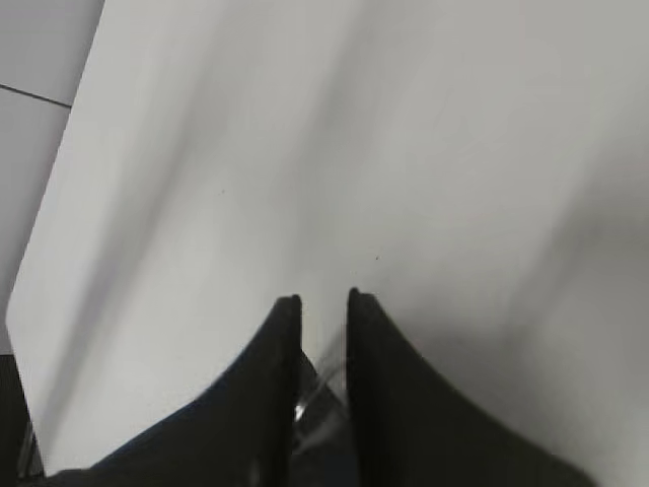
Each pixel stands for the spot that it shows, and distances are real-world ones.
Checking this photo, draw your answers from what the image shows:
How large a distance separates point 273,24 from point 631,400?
12.39 inches

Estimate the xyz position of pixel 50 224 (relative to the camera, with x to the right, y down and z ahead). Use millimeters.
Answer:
(-380, 0, 689)

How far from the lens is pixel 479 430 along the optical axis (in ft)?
0.221

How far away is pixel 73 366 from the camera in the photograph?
0.526 meters

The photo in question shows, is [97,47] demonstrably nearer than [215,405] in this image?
No

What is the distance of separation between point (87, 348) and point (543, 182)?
474mm

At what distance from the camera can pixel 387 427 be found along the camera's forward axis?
0.069 metres

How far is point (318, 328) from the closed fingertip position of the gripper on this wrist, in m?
0.162

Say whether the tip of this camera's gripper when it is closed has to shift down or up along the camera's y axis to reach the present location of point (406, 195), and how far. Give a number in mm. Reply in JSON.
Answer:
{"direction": "up", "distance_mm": 40}

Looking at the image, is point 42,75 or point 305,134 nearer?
point 305,134

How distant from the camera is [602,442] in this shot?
172 millimetres

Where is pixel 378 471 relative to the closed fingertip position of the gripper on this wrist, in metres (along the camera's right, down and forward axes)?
(0.009, 0.012, -0.045)

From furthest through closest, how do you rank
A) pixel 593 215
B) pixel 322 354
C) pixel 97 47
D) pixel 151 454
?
1. pixel 97 47
2. pixel 322 354
3. pixel 593 215
4. pixel 151 454

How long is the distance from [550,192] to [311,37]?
19.5 centimetres

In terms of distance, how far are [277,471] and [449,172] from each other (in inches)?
7.13

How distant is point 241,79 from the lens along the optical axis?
0.383 m

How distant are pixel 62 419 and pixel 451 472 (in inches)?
22.46

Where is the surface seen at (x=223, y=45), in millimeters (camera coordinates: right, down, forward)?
(-85, -148, 411)

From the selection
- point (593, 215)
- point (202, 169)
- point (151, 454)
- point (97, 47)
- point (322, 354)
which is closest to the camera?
point (151, 454)

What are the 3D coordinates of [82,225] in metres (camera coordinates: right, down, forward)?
(-0.287, 0.001, 0.590)

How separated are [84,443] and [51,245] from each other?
0.302m

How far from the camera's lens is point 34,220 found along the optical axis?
0.754 m

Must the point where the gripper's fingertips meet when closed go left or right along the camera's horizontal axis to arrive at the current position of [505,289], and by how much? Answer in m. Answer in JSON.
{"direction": "right", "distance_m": 0.075}

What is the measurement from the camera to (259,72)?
0.366 meters

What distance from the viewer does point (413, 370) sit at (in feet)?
0.277

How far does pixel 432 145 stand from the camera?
9.52 inches
